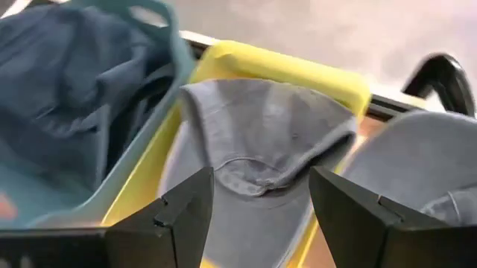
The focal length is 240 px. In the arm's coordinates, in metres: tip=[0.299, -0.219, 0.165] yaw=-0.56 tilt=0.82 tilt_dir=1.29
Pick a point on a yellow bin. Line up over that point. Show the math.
Yellow bin: pixel (234, 59)
Going straight down, the gripper lands at: (292, 208)
Offset right in the image ≈ -0.057 m
Offset up in the image ≈ 0.185 m
Image right, in the arm's axes = (cos(yaw), sin(yaw)) = (cos(-0.56), sin(-0.56)) = (0.847, -0.531)
Image up, in the arm's axes = (-sin(yaw), cos(yaw)) = (0.531, 0.847)
Move = offset right × image right + offset up × image up = -0.057 × (0.847, -0.531) + 0.185 × (0.531, 0.847) = (0.050, 0.187) m
New position = tip + move = (0.299, -0.219) + (0.050, 0.187) = (0.349, -0.032) m
Distance to move = √(0.050² + 0.187²) = 0.194 m
Already lined up (within 0.02 m)? 0.194 ≥ 0.02, so no
